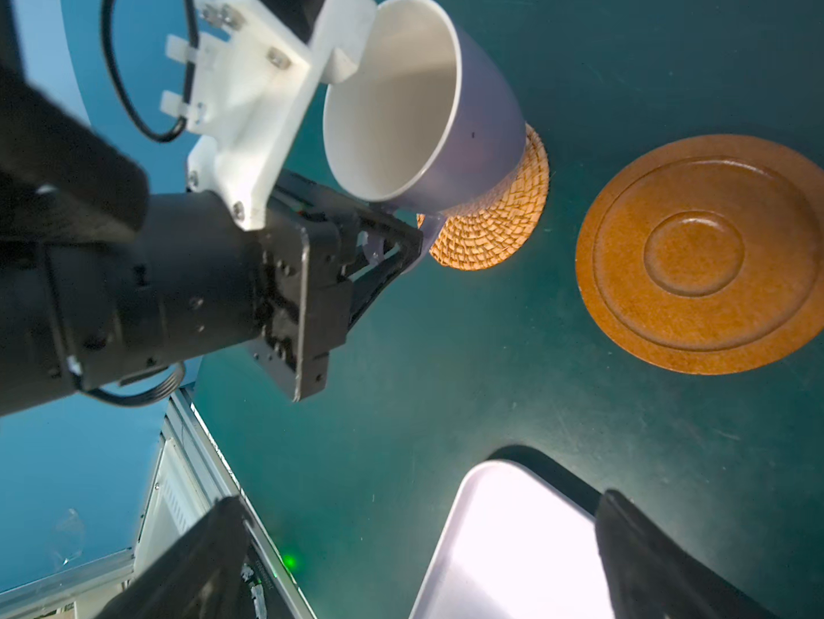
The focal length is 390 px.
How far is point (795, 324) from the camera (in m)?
0.166
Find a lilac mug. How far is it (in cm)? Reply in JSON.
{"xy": [478, 125], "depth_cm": 17.1}
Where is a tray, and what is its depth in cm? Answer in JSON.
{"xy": [501, 544], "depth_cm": 24.6}
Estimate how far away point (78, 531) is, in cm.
56.7
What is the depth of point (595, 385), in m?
0.222
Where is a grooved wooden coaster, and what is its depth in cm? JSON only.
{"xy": [716, 252], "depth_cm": 18.8}
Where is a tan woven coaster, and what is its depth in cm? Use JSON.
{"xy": [501, 234], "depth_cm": 26.1}
